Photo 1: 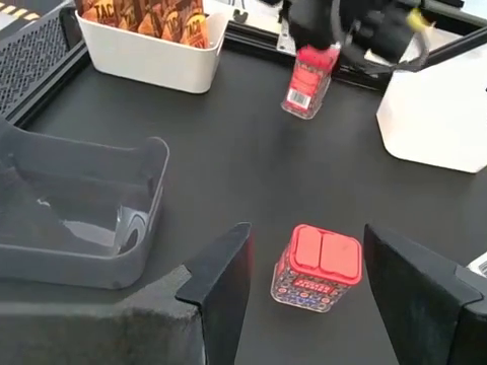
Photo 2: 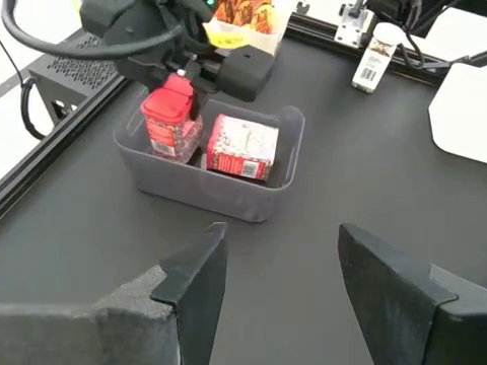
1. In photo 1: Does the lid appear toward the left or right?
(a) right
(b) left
(a)
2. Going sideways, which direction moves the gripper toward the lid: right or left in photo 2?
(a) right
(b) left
(b)
